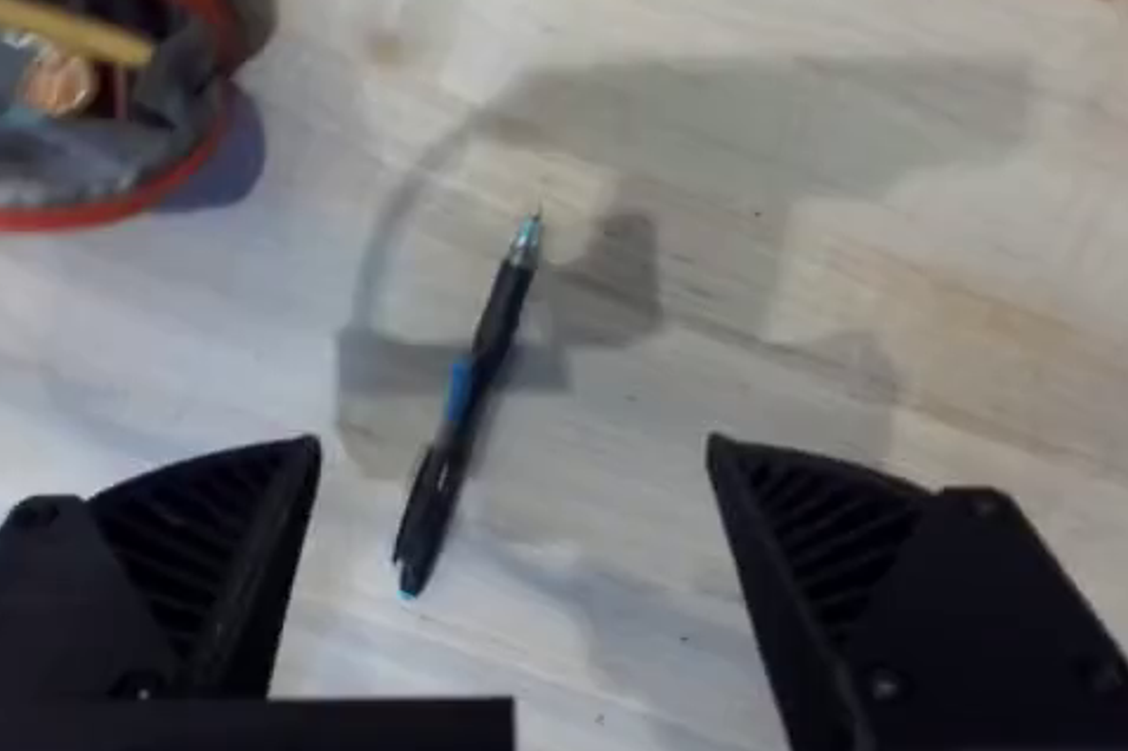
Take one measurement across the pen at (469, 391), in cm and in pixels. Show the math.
Actual span ≈ 14.1 cm
Edge pixels: (400, 589), (531, 216)
Span in the image = √((531 − 400)² + (589 − 216)²) = 395 px
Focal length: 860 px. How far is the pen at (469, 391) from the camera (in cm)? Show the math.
Depth = focal length × actual span / span in the image = 860 × 14.1 / 395 = 30.7 cm
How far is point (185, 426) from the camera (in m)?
0.32
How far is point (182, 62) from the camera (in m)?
0.26
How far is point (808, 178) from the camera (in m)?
0.28
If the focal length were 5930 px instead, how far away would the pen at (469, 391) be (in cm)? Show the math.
Depth = focal length × actual span / span in the image = 5930 × 14.1 / 395 = 211.7 cm
